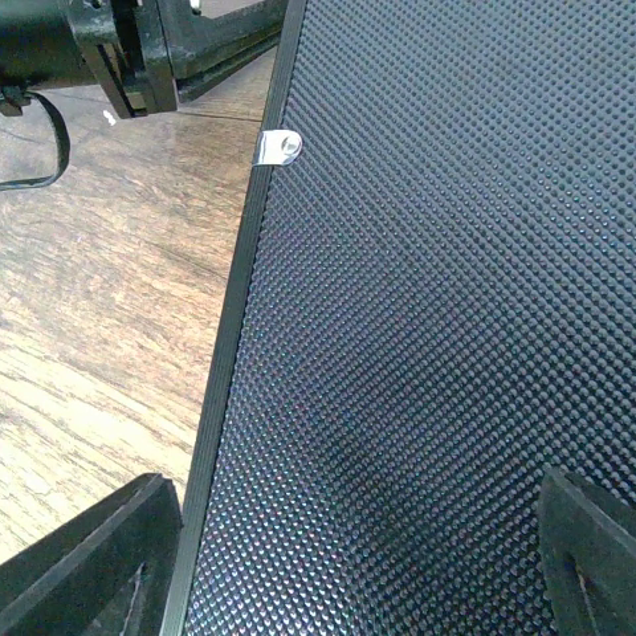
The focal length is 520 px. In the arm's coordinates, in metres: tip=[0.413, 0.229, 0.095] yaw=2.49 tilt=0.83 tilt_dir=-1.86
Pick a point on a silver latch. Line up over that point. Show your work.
Silver latch: pixel (280, 146)
Spot straight below the gripper: (387, 502)
Offset right in the picture ≈ -0.029 m
Offset up in the picture ≈ 0.095 m
Picture right, in the arm's axes = (cos(yaw), sin(yaw)) = (cos(2.49), sin(2.49)) = (-0.795, 0.606)
Picture up, in the arm's axes = (-sin(yaw), cos(yaw)) = (-0.606, -0.795)
Move = offset right × picture right + offset up × picture up = -0.029 × (-0.795, 0.606) + 0.095 × (-0.606, -0.795) = (-0.035, -0.093) m
Goal = tip + move = (0.413, 0.229) + (-0.035, -0.093) = (0.378, 0.136) m
Distance to move = √((-0.035)² + (-0.093)²) = 0.099 m
Lined up before the move (within 0.02 m)? 0.099 ≥ 0.02, so no
